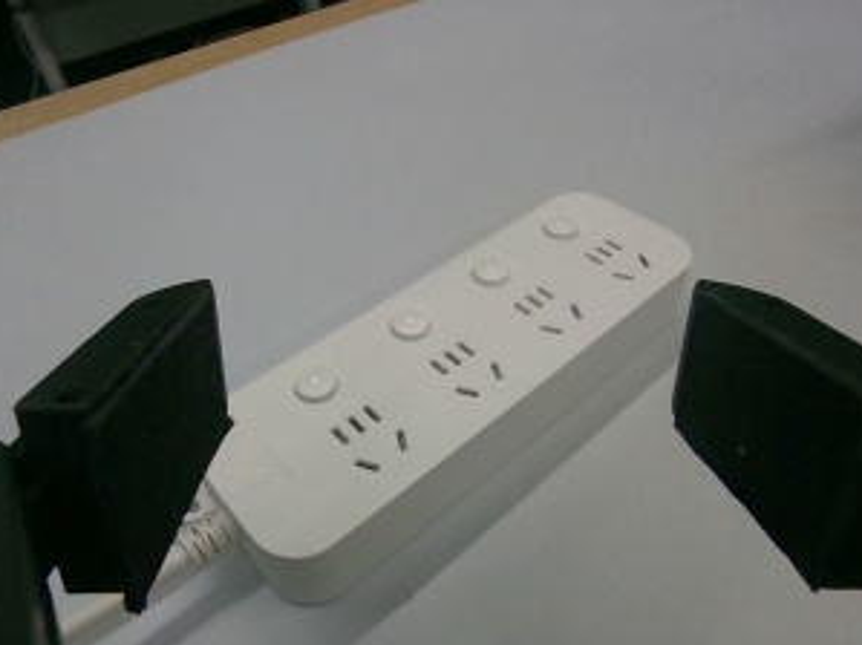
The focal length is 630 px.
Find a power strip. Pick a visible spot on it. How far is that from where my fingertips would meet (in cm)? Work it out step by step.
Where the fingertips would meet: pixel (462, 357), depth ≈ 11.2 cm
Power strip: pixel (379, 424), depth ≈ 20.1 cm
Ahead = object depth - fingertip depth = 20.1 - 11.2 = 8.9 cm
Right of the fingertips ≈ -1.9 cm
Down from the fingertips ≈ 2.3 cm
Total distance = sqrt(ahead^2 + right^2 + down^2) = sqrt(8.9^2 + (-1.9)^2 + 2.3^2) = 9.4 cm
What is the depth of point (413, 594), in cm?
19.1
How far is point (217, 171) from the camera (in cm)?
37.8
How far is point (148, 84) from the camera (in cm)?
50.6
